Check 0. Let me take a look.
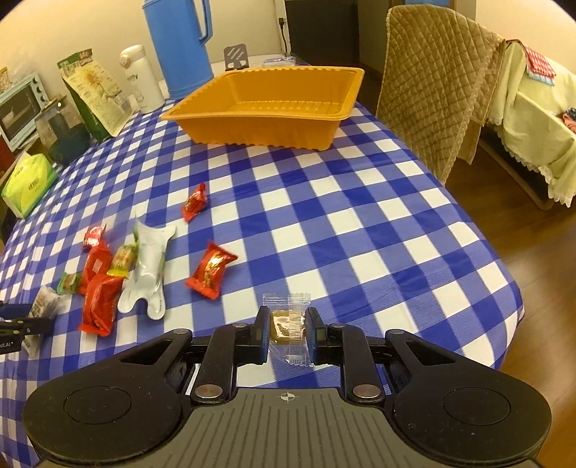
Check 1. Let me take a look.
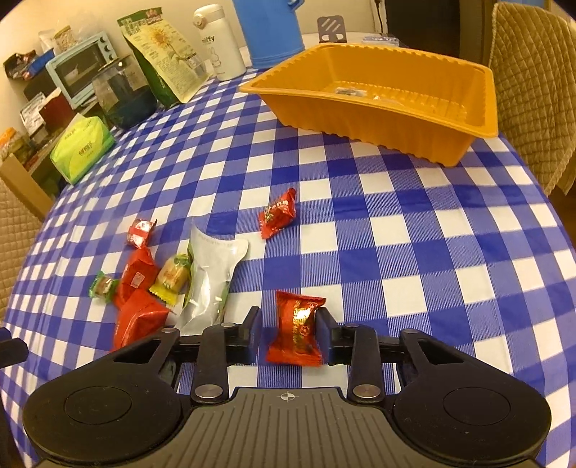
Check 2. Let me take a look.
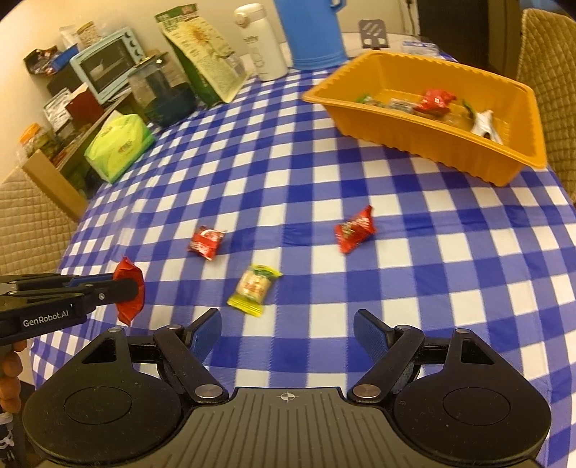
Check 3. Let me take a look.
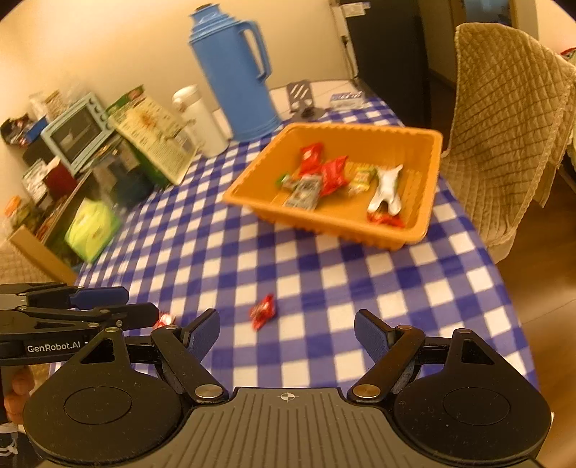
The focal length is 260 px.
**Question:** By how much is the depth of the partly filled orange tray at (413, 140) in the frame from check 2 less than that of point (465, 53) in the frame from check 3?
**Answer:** 254 mm

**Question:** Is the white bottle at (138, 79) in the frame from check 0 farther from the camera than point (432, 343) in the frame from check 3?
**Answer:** yes

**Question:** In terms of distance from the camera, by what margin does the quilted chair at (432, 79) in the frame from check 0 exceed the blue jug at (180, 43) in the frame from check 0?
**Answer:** approximately 142 mm

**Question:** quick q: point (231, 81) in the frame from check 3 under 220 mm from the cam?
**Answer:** no

